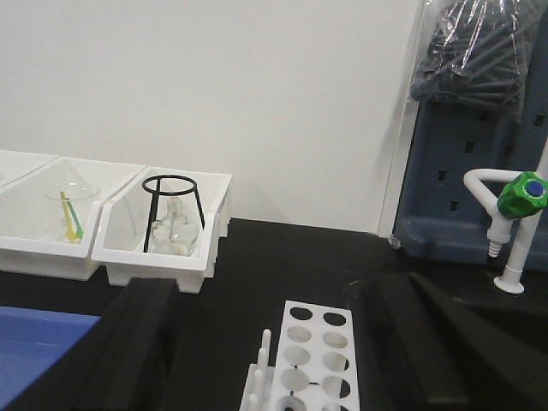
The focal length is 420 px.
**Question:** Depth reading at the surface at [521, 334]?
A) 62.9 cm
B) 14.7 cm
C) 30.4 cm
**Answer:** A

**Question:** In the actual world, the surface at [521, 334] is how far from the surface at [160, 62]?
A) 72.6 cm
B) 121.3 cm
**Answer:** A

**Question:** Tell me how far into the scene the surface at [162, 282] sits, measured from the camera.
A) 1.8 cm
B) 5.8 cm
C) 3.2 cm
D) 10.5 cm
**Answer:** D

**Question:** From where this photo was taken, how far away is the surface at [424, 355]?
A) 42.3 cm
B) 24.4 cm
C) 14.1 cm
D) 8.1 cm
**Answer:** D

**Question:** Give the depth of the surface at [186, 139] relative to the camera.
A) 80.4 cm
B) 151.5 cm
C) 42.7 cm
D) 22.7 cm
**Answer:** A

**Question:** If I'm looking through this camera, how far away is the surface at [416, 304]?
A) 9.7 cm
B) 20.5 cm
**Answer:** A

